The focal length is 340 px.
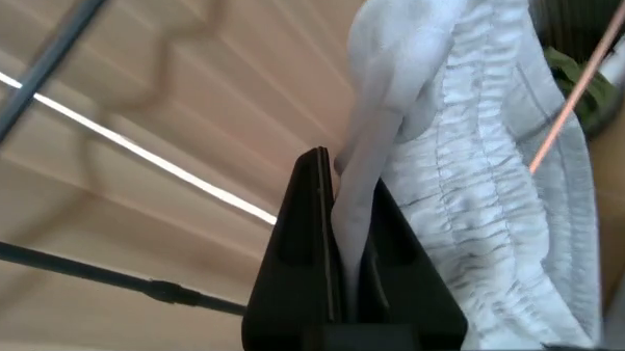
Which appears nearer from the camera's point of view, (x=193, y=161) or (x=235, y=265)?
(x=193, y=161)

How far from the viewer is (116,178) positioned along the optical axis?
2.079 ft

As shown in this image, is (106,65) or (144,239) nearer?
(106,65)

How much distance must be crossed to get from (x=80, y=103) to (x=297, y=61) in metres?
0.457

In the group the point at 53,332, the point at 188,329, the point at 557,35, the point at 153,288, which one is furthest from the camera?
the point at 557,35

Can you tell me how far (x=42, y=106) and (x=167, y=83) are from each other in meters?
0.204

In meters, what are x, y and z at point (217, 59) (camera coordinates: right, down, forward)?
(-0.185, -0.229, 0.672)

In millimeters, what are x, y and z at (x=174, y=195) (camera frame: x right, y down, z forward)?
(-286, 42, 707)

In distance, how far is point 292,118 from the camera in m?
0.840

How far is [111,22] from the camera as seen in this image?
0.550 meters

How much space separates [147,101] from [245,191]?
295mm

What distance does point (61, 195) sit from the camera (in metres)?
0.587

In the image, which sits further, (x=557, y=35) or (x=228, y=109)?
(x=557, y=35)

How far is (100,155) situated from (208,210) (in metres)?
0.255

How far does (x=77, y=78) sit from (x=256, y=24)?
0.351 metres

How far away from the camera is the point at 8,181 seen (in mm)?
528

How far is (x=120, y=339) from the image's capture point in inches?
28.43

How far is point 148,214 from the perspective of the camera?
0.727 m

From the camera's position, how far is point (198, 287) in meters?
0.812

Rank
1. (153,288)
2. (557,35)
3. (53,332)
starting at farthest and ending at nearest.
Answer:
(557,35)
(53,332)
(153,288)

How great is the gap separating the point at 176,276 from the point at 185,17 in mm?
544

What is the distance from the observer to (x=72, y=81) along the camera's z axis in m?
0.523

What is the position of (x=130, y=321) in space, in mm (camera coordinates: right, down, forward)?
(-400, 322, 741)
